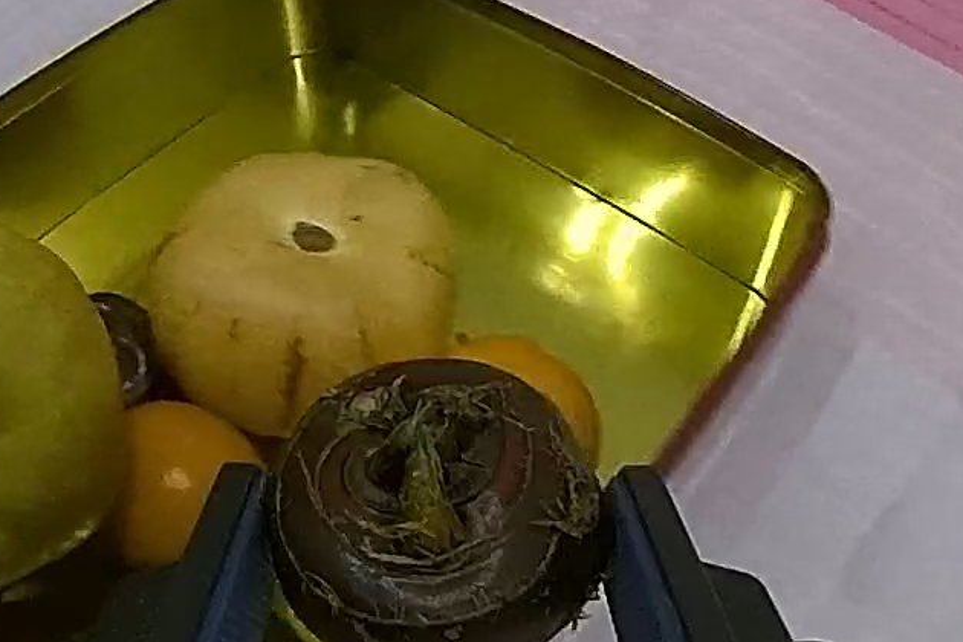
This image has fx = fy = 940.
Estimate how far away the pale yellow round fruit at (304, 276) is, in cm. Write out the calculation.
Actual span ≈ 6.5 cm
Endpoints: (162, 353), (440, 203)
Span in the image = √((440 − 162)² + (353 − 203)²) = 316 px
Depth = focal length × actual span / span in the image = 940 × 6.5 / 316 = 19.3 cm
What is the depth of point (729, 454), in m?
0.198
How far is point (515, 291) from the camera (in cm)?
22.7
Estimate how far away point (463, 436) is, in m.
0.108
